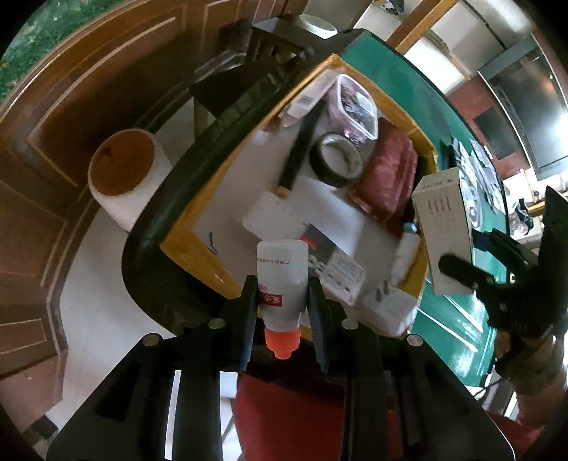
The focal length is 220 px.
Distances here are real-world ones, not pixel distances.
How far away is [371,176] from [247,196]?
0.134 metres

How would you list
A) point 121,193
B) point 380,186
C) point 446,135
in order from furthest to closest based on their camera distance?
1. point 121,193
2. point 446,135
3. point 380,186

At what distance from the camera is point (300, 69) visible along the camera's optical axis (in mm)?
254

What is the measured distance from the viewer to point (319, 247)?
0.160 meters

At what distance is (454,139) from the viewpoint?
1.325 ft

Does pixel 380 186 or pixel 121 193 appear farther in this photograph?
pixel 121 193

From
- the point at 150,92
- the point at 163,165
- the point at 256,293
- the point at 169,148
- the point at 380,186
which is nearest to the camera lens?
the point at 256,293

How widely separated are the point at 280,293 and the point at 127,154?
69.5 cm

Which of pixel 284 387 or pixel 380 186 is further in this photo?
pixel 380 186

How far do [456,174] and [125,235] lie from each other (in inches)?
41.14

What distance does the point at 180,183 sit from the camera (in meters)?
0.183

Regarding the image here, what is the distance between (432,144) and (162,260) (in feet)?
1.273

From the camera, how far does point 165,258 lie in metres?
0.170

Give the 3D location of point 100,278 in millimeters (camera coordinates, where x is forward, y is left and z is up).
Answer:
(704, 797, -203)

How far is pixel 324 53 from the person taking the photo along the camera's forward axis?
11.60 inches

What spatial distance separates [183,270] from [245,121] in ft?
0.531

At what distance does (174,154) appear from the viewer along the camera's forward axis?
0.922m

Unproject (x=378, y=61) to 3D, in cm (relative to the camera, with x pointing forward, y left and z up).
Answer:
(37.3, -23.4, 41.6)

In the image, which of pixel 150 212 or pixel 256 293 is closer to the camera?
pixel 256 293

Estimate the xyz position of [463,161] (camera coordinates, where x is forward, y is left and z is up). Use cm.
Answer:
(39.3, -46.0, 18.2)

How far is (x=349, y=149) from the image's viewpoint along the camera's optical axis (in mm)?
222

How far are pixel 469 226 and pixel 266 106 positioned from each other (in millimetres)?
235

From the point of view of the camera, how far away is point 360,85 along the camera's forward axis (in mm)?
238
